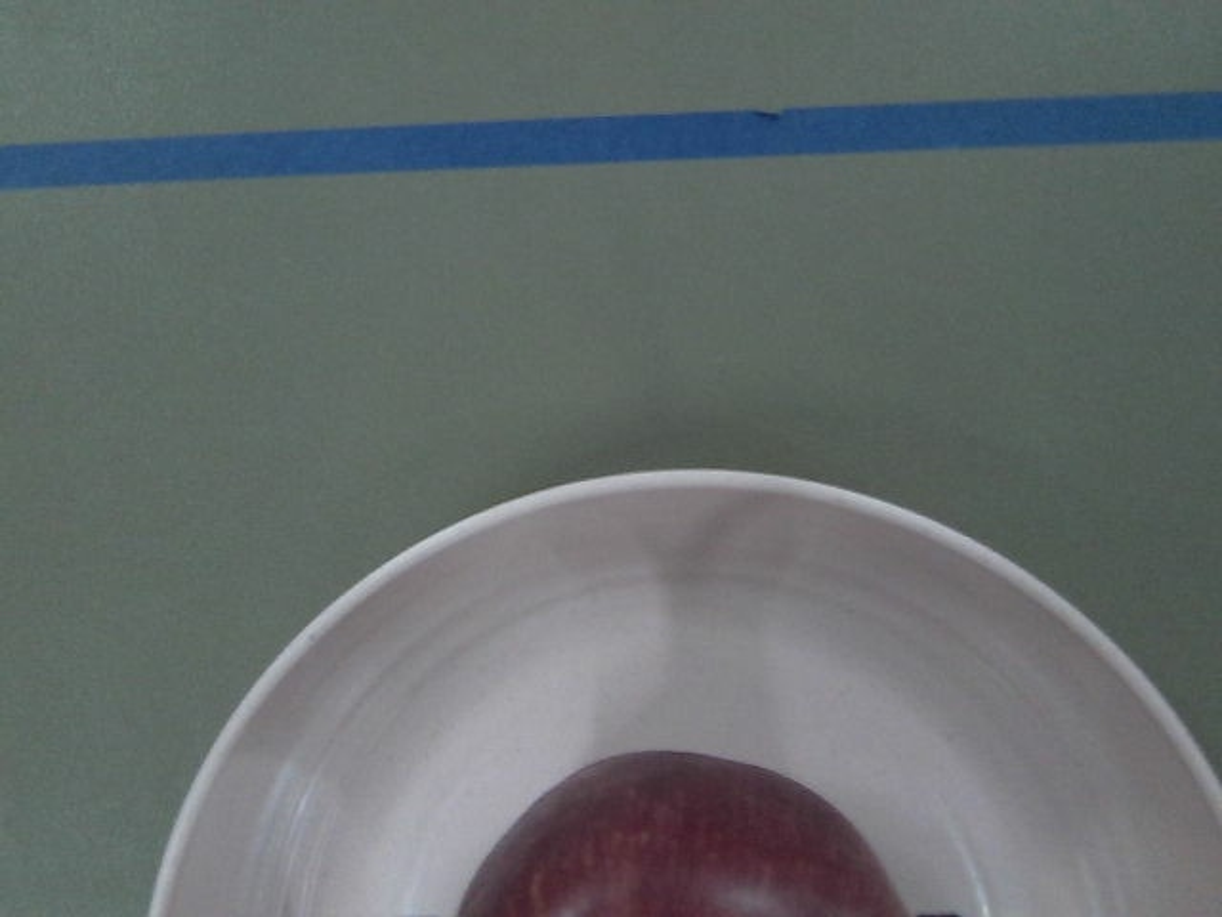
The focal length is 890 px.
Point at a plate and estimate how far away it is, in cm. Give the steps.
Location: (799, 629)
Edges: (251, 693), (1156, 693)
Size in pixels = 1156 - 251 = 905 px
True size ≈ 16.0 cm
Depth = focal length · true size / size in pixels = 890 · 16.0 / 905 = 15.7 cm
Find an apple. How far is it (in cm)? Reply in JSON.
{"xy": [652, 831], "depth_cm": 12.9}
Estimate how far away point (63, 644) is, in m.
0.193
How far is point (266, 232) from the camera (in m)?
0.193
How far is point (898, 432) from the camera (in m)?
0.182
